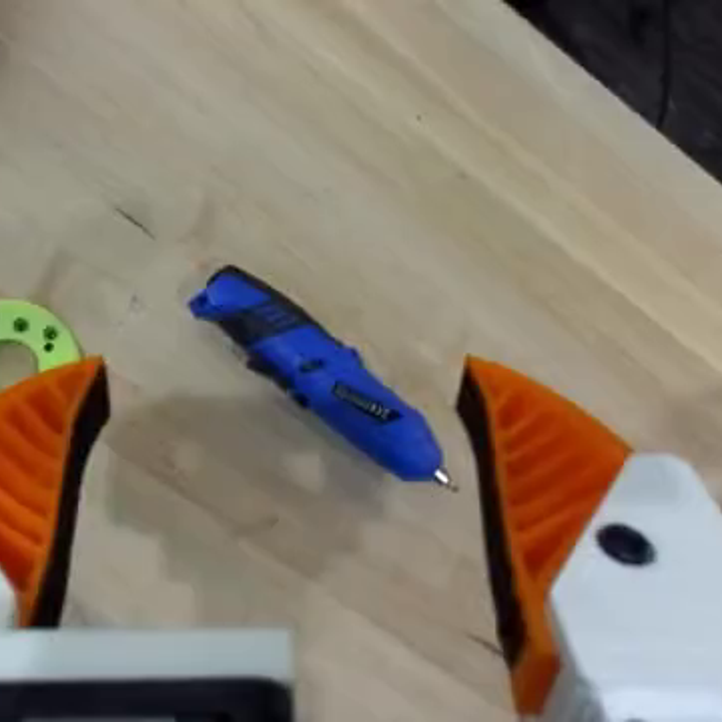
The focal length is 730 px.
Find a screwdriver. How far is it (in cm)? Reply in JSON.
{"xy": [315, 382], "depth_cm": 48.5}
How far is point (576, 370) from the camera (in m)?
0.57
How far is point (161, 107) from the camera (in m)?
0.52
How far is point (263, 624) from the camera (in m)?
0.53
